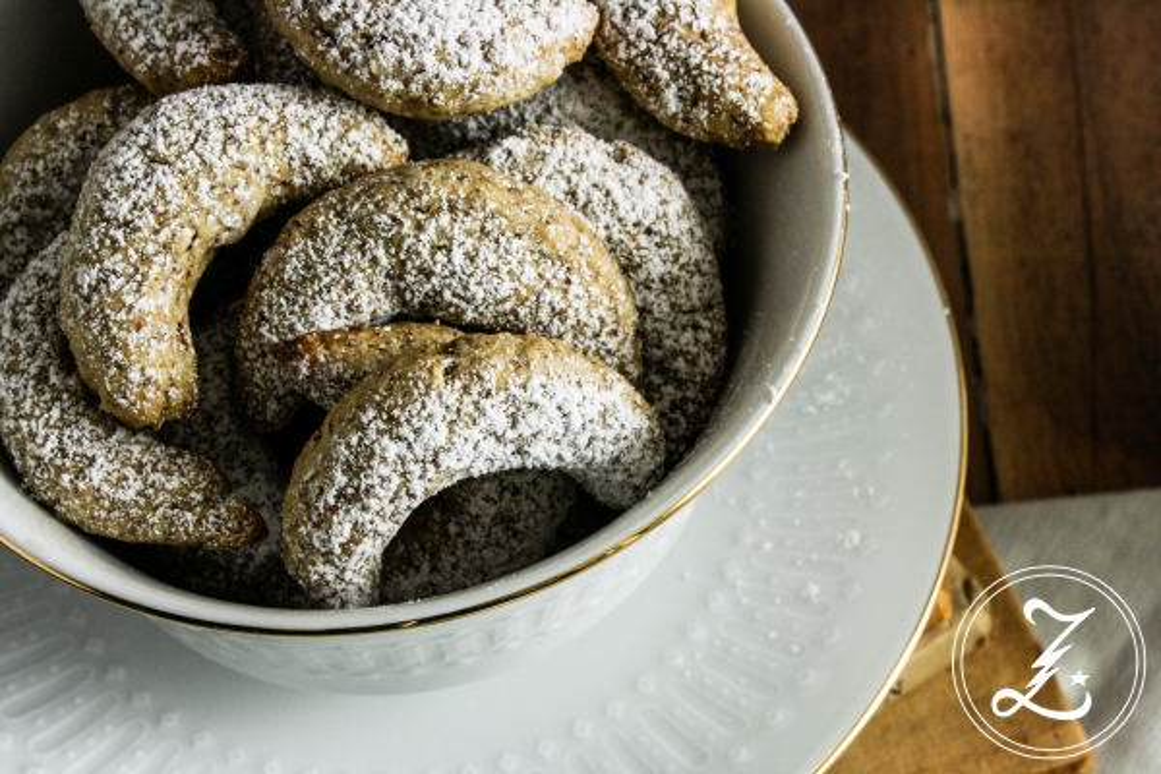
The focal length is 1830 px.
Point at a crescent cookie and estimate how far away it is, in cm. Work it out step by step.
Location: (432, 271)
Edges: (250, 291), (606, 256)
Span in the image = sqrt((606 - 250)**2 + (291 - 256)**2) = 358 px
Actual span ~ 5.3 cm
Depth = focal length * actual span / span in the image = 1830 * 5.3 / 358 = 27.1 cm
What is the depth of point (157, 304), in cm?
27.0
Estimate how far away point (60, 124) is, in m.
0.292
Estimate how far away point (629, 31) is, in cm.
28.9
